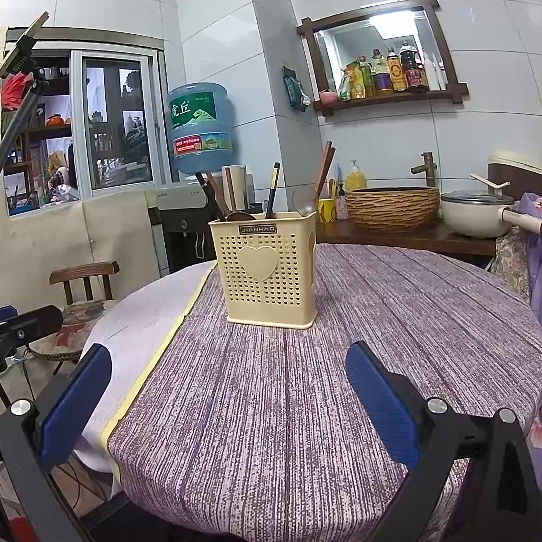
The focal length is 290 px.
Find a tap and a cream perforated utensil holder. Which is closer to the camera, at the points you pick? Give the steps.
Tap: pixel (429, 167), depth ≈ 93.9 cm
Cream perforated utensil holder: pixel (265, 259), depth ≈ 38.0 cm
Comparison: 38.0 < 93.9
Answer: cream perforated utensil holder
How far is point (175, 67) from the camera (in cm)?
124.1
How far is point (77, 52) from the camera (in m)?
0.887
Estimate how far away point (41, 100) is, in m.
0.960
